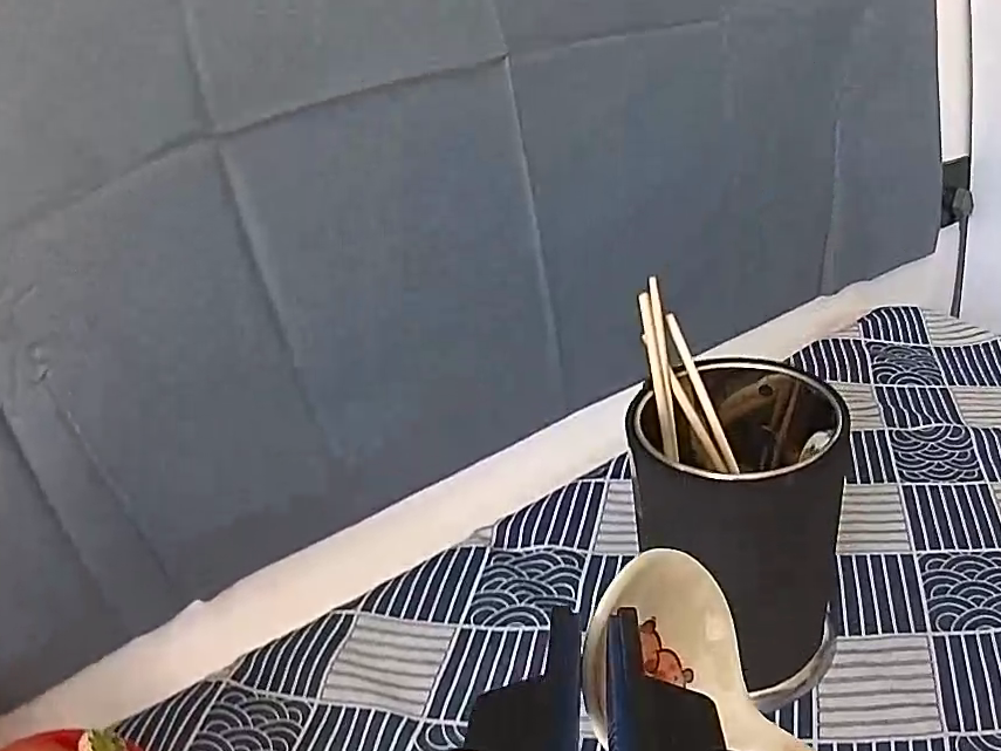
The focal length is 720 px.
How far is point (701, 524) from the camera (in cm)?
31.1
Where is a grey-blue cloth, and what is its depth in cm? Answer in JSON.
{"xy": [221, 118], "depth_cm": 35.7}
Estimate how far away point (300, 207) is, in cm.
41.1
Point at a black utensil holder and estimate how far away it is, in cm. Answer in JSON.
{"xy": [761, 531], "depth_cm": 30.6}
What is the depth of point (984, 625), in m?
0.39
